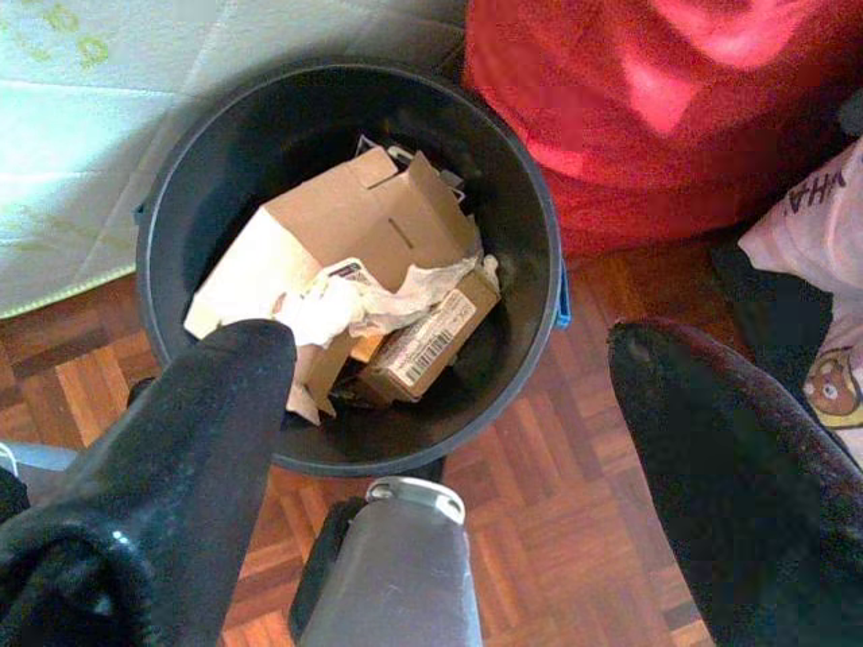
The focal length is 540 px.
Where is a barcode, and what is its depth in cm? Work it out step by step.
Location: (429, 360)
Opposite edges: (408, 378), (448, 332)
Apparent size = √((448 - 408)² + (378 - 332)²) = 61 px
Physical size ≈ 5.5 cm
Depth = focal length × physical size / apparent size = 540 × 5.5 / 61 = 48.7 cm
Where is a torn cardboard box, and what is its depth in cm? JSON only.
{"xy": [345, 229], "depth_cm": 47.2}
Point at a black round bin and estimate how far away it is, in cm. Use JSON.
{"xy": [351, 258], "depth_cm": 48.8}
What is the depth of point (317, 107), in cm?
42.0
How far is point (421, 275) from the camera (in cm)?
49.0
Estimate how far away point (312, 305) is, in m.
0.49
